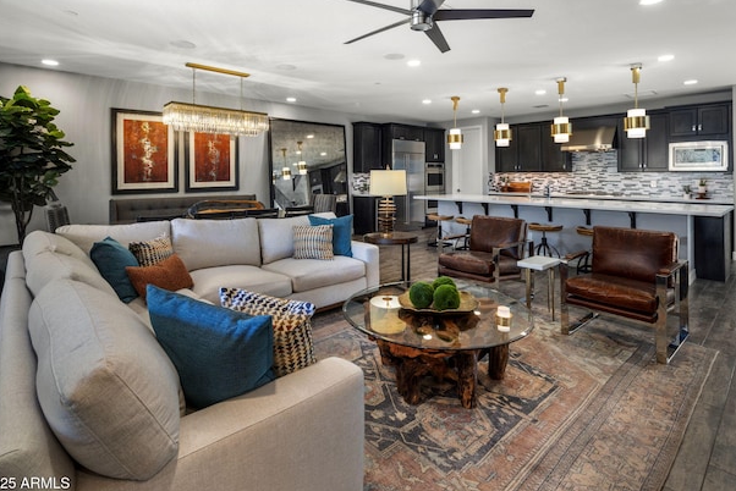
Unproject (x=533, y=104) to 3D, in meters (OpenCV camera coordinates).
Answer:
(3.07, -2.62, 7.95)

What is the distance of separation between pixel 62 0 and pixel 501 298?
12.7ft

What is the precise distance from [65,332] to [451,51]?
4.41 meters

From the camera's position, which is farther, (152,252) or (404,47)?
(404,47)

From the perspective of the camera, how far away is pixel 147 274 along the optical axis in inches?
117

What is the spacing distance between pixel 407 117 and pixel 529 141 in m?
2.69

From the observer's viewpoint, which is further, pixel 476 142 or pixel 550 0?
pixel 476 142

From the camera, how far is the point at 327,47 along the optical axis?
4355 mm

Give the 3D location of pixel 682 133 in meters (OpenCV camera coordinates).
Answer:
(5.15, -1.83, 6.99)

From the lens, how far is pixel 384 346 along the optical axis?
2.60m

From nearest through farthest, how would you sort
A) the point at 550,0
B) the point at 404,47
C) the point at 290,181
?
the point at 550,0
the point at 404,47
the point at 290,181

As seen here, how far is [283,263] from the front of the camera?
13.4 feet

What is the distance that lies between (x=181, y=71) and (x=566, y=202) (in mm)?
5391

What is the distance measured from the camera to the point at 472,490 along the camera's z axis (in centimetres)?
175

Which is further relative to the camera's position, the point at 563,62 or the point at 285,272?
the point at 563,62

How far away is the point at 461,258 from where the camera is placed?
4.31m

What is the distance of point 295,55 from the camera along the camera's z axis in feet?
15.2

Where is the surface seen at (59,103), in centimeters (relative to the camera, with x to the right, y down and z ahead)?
(-384, -177, 541)

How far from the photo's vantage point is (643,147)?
296 inches

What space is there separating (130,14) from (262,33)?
1.06 meters

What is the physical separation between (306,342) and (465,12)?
2141mm

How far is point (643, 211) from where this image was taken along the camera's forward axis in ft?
16.6

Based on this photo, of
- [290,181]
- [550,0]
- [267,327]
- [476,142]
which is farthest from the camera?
[476,142]
